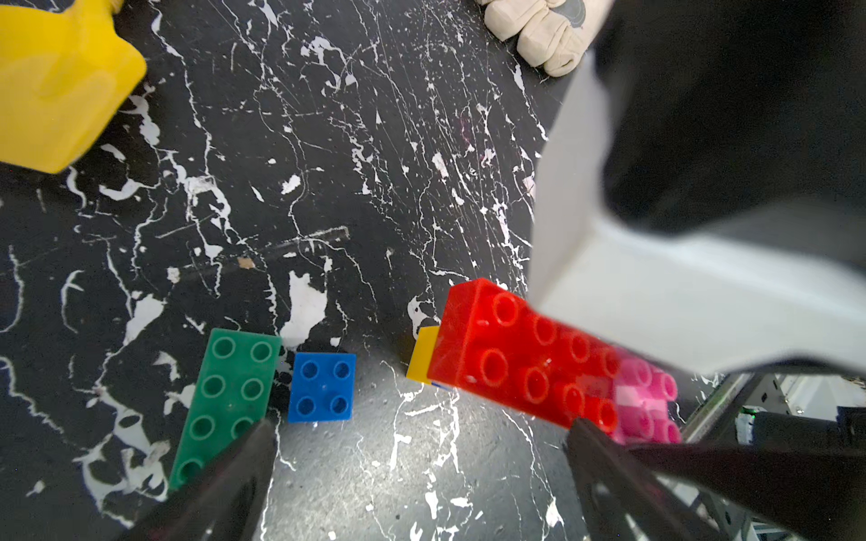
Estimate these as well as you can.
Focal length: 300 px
If this photo were mirrored left-to-right, would the pink brick at pixel 648,402 appear on the right or left of the loose green brick at pixel 224,393? Left
Quick one: tapping the loose blue brick at pixel 323,388 to move it farther from the pink brick at pixel 648,402. right or left side, as seen in the image? Right
If the gripper and the loose green brick at pixel 224,393 were listed in the camera's left-to-right order, would the loose green brick at pixel 224,393 come first? Yes
Which of the pink brick at pixel 648,402 or the loose blue brick at pixel 323,388 would a ball rolled straight from the camera at constant speed hit first, if aimed at each in turn? The pink brick
Pulled directly away from the camera, would the pink brick at pixel 648,402 lead the way ahead of the loose blue brick at pixel 323,388? No
